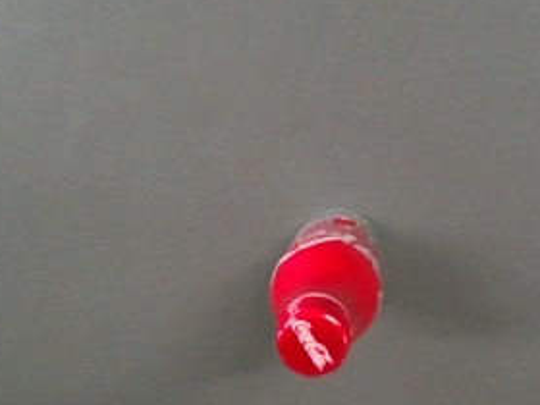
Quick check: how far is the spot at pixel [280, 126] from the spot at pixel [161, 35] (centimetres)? 8.7
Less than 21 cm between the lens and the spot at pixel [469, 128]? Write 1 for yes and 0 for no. 0
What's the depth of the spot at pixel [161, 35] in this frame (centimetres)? 44.9
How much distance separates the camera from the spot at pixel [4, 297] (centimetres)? 48.5
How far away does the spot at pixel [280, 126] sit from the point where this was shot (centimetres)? 44.6
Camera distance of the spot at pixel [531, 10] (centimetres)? 42.4
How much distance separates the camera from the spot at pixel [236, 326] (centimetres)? 46.5
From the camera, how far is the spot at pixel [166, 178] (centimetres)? 45.9
